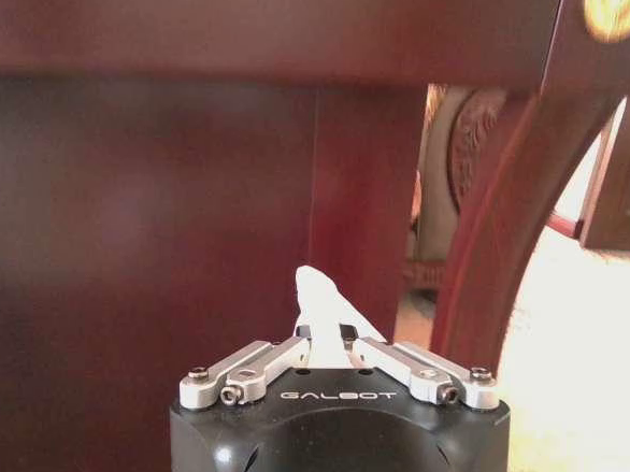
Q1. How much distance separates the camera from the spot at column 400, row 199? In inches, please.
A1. around 28.9 in

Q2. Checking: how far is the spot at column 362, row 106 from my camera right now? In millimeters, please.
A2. around 658 mm

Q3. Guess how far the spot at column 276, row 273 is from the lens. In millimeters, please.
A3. around 733 mm

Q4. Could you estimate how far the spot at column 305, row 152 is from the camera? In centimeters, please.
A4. around 66.8 cm

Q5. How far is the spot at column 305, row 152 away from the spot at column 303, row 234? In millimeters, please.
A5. around 142 mm

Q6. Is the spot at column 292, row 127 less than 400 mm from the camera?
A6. no

